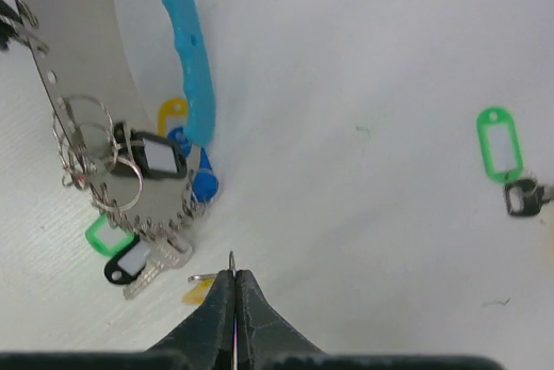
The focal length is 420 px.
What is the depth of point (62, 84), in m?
0.16
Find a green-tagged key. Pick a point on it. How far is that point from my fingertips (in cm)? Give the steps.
Where the fingertips would meet: at (236, 277), depth ~ 14.9 cm
Green-tagged key: at (503, 162), depth ~ 25.5 cm
Ahead = object depth - fingertip depth = 25.5 - 14.9 = 10.6 cm
Right of the fingertips ~ 16.4 cm
Down from the fingertips ~ -5.9 cm
Straight-line distance = sqrt(ahead**2 + right**2 + down**2) = sqrt(10.6**2 + 16.4**2 + (-5.9)**2) = 20.4 cm
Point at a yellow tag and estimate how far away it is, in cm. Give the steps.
Location: (174, 109)
Edge pixels: (172, 98), (172, 129)
Apparent size = 129 - 98 = 31 px
True size ~ 2.0 cm
Depth = focal length * true size / apparent size = 420 * 2.0 / 31 = 27.1 cm
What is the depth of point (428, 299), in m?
0.26
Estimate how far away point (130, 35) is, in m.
0.26
